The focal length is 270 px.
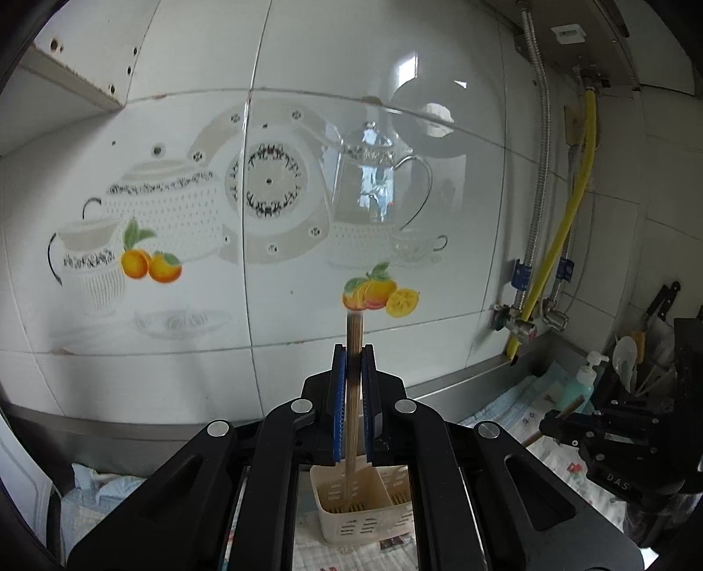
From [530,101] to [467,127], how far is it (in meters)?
0.187

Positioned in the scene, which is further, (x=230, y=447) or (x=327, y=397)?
(x=327, y=397)

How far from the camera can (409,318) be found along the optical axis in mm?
334

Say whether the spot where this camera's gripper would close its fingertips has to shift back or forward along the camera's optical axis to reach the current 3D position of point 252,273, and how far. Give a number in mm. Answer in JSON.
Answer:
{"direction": "forward", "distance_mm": 110}

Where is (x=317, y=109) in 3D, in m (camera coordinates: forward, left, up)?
(0.210, 0.035, 0.161)

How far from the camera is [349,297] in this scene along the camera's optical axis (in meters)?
0.290

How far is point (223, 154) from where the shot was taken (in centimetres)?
19.4

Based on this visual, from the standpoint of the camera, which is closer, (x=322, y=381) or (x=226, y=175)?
(x=322, y=381)

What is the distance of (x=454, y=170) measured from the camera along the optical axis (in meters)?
0.288

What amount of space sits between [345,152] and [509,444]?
25.2 cm

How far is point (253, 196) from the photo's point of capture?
21.7 cm

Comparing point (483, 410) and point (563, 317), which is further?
point (483, 410)

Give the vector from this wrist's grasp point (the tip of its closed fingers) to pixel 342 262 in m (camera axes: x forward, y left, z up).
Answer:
(0.142, 0.013, 0.057)

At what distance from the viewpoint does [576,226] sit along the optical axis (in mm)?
467

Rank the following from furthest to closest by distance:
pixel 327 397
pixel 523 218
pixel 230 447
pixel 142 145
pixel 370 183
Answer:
pixel 523 218
pixel 370 183
pixel 142 145
pixel 327 397
pixel 230 447

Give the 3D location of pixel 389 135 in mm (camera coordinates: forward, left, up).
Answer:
(245, -35, 151)

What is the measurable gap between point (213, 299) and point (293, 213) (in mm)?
111

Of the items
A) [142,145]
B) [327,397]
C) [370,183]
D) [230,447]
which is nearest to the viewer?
[230,447]

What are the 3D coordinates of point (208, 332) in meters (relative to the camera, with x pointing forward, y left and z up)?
(0.240, 0.147, -0.048)

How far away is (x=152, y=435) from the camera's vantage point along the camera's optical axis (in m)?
0.224

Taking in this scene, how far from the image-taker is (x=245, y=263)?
9.23 inches

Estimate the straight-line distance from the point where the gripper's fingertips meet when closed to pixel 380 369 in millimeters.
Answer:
230

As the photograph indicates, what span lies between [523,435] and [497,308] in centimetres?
26.3

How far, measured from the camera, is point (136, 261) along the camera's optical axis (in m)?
0.189

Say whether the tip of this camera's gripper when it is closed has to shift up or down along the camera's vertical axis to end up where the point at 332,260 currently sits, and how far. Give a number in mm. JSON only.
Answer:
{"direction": "up", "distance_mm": 58}

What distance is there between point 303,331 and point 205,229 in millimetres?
144

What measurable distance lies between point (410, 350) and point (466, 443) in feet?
0.963
